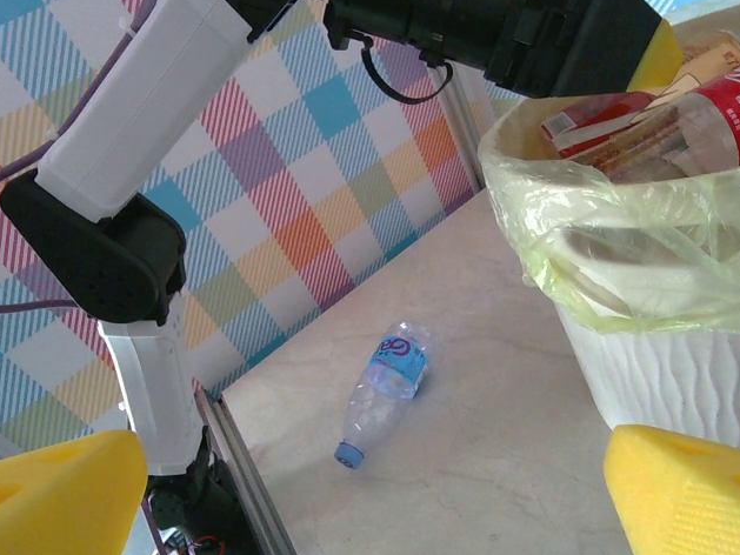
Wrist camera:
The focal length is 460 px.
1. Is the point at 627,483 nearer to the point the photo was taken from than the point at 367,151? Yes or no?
yes
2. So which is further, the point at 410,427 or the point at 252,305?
the point at 252,305
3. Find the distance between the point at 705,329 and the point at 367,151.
around 70.6 cm
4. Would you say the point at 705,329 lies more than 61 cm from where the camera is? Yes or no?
no
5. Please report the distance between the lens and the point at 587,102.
around 37.4 cm
